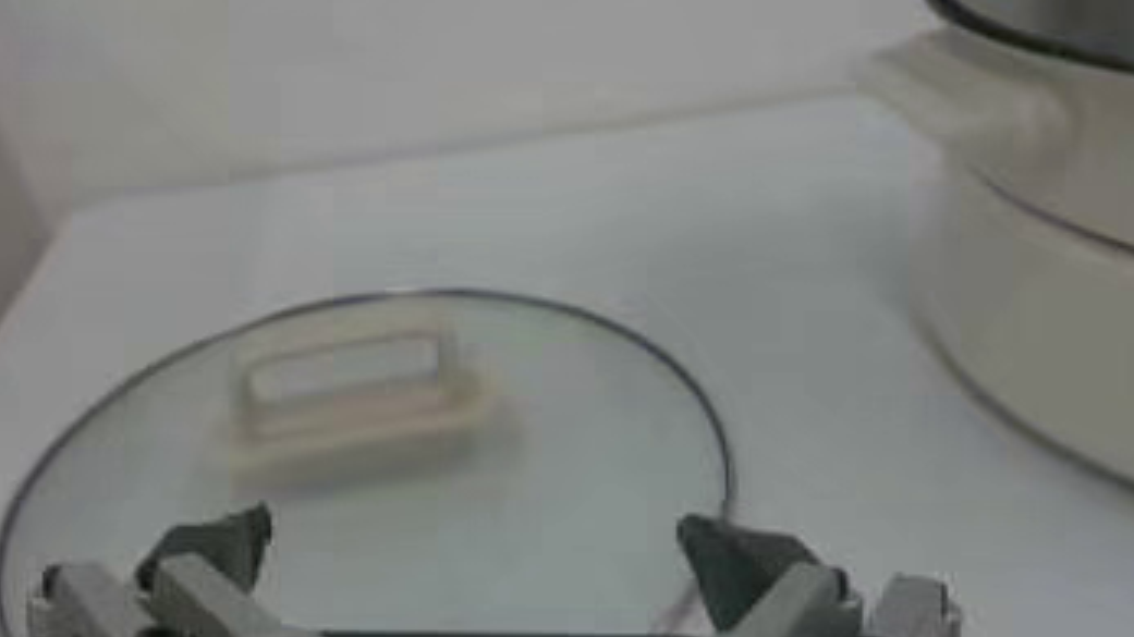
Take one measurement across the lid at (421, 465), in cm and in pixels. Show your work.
Real size ≈ 28.3 cm
Edge pixels: (27, 480), (726, 454)
Size in pixels = √((726 - 27)² + (480 - 454)²) = 699 px
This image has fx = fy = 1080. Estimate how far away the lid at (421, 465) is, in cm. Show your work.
Distance from the camera = focal length · real size / size in pixels = 1080 · 28.3 / 699 = 43.7 cm
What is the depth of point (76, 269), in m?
0.630
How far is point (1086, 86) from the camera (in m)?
0.316
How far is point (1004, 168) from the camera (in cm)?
35.2
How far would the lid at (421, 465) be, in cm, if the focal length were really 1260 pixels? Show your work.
Distance from the camera = focal length · real size / size in pixels = 1260 · 28.3 / 699 = 51.0 cm
